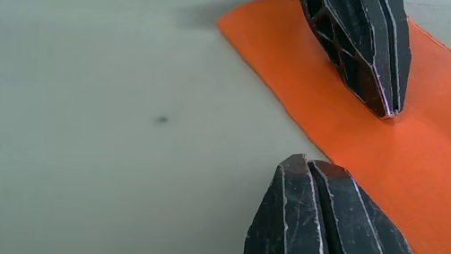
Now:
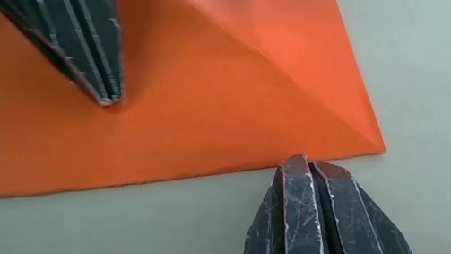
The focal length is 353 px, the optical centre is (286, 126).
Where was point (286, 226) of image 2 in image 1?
on the gripper
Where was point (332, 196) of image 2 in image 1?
on the gripper
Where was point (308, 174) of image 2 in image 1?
on the gripper
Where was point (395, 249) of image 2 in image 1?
on the gripper
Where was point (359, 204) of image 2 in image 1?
on the gripper
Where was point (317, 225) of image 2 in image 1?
on the gripper
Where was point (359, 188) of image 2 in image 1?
on the gripper
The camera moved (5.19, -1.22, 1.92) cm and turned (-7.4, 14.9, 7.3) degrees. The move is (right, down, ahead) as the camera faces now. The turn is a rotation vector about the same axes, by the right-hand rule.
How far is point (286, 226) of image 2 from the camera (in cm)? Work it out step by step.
In image 1: it moves with the camera, so can't triangulate
Depth: about 6.5 cm
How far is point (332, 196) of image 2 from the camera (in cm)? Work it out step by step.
In image 1: it moves with the camera, so can't triangulate
Depth: about 7.1 cm
